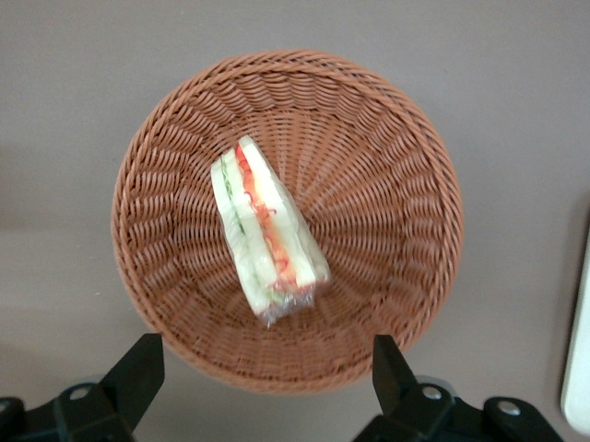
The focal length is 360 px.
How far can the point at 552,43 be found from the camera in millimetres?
318

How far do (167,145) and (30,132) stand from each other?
0.492ft

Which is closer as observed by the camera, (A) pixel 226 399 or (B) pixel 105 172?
(B) pixel 105 172

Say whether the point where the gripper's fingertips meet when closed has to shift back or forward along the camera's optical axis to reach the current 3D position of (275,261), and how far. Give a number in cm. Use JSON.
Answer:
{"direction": "forward", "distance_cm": 7.0}

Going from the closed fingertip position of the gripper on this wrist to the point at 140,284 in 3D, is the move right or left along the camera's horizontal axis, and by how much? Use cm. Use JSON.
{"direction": "left", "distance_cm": 12.5}

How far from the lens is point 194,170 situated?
0.329 metres

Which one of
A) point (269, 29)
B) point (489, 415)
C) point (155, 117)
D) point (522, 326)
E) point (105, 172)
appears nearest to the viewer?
point (489, 415)

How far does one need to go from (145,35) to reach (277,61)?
14.0 centimetres

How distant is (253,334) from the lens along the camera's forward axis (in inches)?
13.96

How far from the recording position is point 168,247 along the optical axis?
338 mm

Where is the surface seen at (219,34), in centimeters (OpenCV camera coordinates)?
(-7.0, -17.2, 32.0)

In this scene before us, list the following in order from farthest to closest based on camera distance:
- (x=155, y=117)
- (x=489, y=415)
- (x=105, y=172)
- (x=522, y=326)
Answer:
1. (x=522, y=326)
2. (x=105, y=172)
3. (x=155, y=117)
4. (x=489, y=415)

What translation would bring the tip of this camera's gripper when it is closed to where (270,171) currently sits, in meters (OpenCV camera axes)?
(-0.009, -0.094, 0.112)

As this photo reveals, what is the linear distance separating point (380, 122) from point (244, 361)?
248 mm

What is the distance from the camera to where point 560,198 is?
1.125 feet

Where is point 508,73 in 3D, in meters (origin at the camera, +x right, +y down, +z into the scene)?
(0.192, -0.139, 0.322)

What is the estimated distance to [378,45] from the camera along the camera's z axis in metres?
0.320

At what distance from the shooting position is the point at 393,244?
0.339m

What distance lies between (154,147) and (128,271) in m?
0.107

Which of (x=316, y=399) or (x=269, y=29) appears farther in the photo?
(x=316, y=399)

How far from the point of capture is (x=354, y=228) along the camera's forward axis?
0.334m

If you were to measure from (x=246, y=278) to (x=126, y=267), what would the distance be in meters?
0.135

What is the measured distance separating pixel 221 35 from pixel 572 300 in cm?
42.9

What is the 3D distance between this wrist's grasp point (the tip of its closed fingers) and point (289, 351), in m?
0.195

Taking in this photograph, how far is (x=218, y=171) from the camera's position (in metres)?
0.297

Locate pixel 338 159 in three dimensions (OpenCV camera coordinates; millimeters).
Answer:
(37, -60, 324)

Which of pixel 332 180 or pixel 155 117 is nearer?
pixel 155 117
